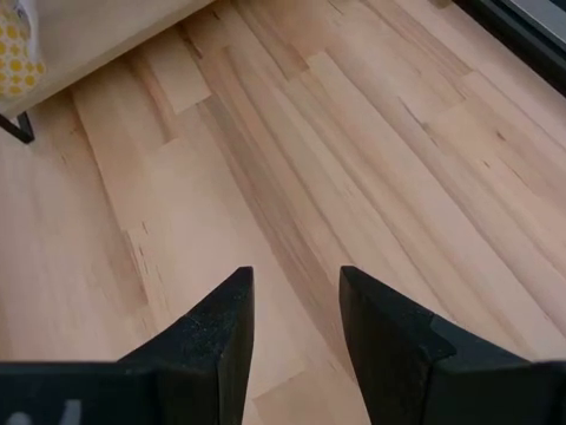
Tell me how far into the scene the spot at pixel (x=550, y=321) sits, measured from the camera. Reply in plain English.

Looks like 270 millimetres.

What depth would a depth sensor at the camera report for the spot at pixel (x=285, y=226)? Reply in plain English.

Roughly 323 millimetres.

How far off is the spot at pixel (x=331, y=33) from the spot at pixel (x=425, y=345)? Reply in plain English.

It's about 391 millimetres.

In three-dimensional space, how far apart are the spot at pixel (x=445, y=226) and the spot at pixel (x=285, y=226)? Reply in plain English.

They're about 125 millimetres apart.

Which would the camera see as farther away: the spot at pixel (x=461, y=25) or the spot at pixel (x=445, y=226)? Reply in plain English.

The spot at pixel (x=461, y=25) is the farther one.

Would the spot at pixel (x=425, y=345) be farther from the viewpoint than the spot at pixel (x=40, y=338)? Write 1 for yes and 0 for no.

0

How far away from the viewer does the spot at pixel (x=331, y=33) sit? Reply in plain English.

Approximately 396 millimetres.

